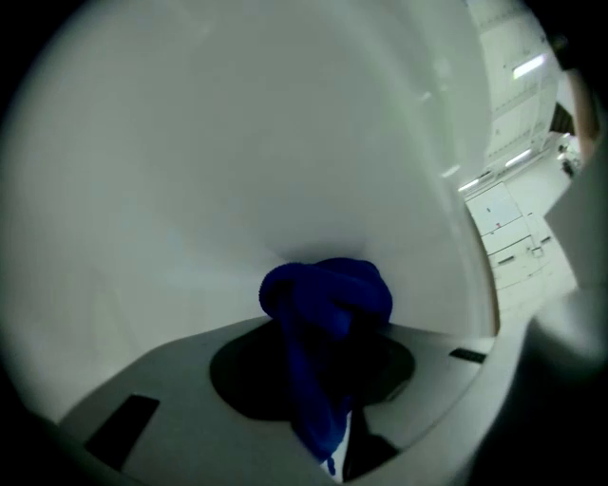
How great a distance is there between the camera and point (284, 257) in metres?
0.103

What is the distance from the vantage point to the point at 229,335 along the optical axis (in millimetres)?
61

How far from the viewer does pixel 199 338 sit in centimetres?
5.4

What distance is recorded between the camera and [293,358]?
7.0cm

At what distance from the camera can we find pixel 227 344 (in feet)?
0.176
